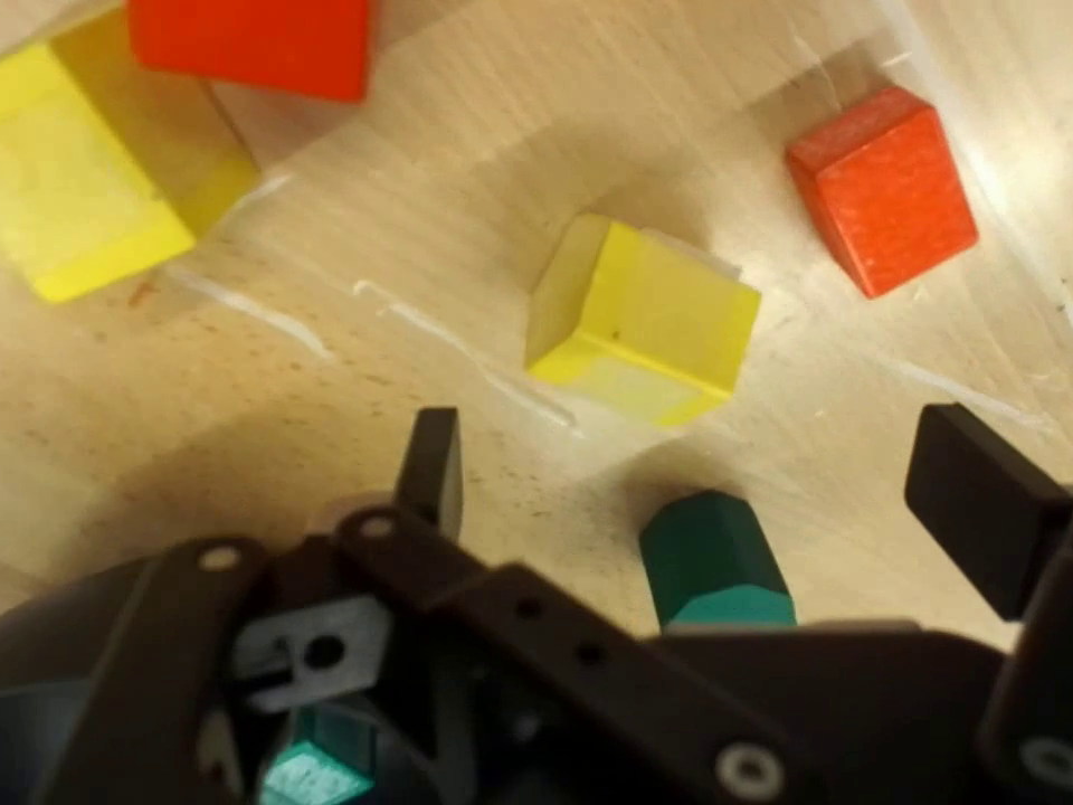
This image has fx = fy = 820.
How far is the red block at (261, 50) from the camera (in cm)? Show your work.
True span ≈ 3.7 cm
Opposite edges: (134, 50), (367, 50)
Apparent span = 367 − 134 = 233 px
Depth = focal length × true span ÷ apparent span = 820 × 3.7 ÷ 233 = 13.0 cm
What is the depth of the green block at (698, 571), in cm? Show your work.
True span ≈ 3.6 cm
Opposite edges: (649, 585), (771, 552)
Apparent span = √((771 − 649)² + (585 − 552)²) = 126 px
Depth = focal length × true span ÷ apparent span = 820 × 3.6 ÷ 126 = 23.4 cm
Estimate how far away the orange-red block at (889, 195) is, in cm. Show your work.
True span ≈ 4.1 cm
Opposite edges: (845, 113), (929, 268)
Apparent span = √((929 − 845)² + (268 − 113)²) = 176 px
Depth = focal length × true span ÷ apparent span = 820 × 4.1 ÷ 176 = 19.1 cm
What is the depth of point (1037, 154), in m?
0.21
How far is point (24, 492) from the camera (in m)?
0.23
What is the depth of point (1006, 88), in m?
0.20
